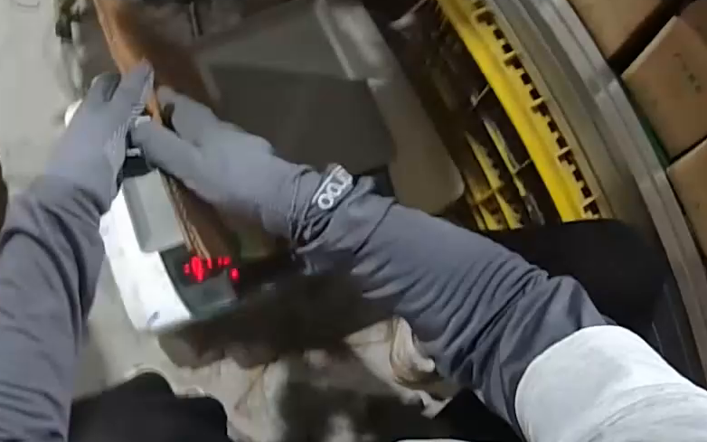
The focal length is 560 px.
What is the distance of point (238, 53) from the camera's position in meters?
0.65

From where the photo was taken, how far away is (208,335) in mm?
796

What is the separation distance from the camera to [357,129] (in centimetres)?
66.4

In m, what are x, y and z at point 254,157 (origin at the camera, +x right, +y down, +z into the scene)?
(-0.071, -0.046, 0.394)

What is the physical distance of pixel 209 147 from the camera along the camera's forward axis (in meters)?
0.39

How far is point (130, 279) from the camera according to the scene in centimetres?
69.1

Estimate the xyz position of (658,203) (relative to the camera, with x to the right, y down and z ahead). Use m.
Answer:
(0.302, -0.002, 0.486)

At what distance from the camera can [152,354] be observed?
2.570 ft

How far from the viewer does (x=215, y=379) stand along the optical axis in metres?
0.78

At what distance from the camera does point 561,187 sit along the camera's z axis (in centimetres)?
57.3

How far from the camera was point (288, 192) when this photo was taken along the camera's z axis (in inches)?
15.06

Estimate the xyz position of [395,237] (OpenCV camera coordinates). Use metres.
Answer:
(0.029, 0.012, 0.382)
